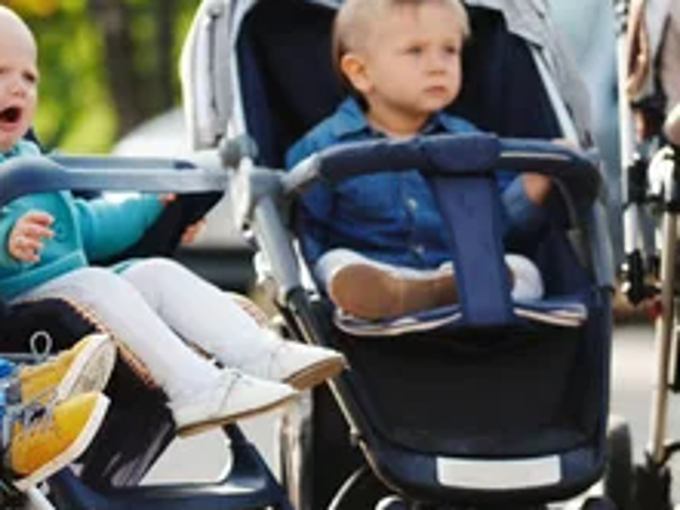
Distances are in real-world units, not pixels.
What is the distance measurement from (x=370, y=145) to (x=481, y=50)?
206 cm

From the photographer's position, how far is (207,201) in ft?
39.3

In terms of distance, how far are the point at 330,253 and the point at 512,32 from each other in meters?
1.60

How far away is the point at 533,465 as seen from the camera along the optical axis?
39.8 feet

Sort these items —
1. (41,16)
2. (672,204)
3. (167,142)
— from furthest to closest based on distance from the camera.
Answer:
(41,16)
(167,142)
(672,204)

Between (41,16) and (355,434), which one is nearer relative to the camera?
(355,434)

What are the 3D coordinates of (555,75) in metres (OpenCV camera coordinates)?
(0.53, -0.44, 13.93)

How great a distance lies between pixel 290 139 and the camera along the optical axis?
14.3 m

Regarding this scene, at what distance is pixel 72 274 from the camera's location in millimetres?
11518

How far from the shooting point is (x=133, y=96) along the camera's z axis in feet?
143

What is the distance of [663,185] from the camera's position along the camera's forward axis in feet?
42.8

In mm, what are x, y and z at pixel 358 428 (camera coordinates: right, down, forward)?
(39, 370, 12133)

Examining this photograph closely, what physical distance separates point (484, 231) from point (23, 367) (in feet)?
5.93

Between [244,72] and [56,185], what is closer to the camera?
[56,185]

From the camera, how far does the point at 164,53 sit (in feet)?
157

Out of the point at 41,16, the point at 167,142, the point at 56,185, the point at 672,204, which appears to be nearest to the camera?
the point at 56,185

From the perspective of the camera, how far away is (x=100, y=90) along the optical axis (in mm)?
66229

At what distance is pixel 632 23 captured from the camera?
13958 mm

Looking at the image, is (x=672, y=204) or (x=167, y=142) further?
(x=167, y=142)

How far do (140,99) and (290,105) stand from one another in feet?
102

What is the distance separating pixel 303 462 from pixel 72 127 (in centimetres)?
5666

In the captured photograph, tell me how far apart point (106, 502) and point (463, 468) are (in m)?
1.05

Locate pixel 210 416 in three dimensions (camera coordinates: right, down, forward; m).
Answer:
(-0.25, 0.32, 11.16)
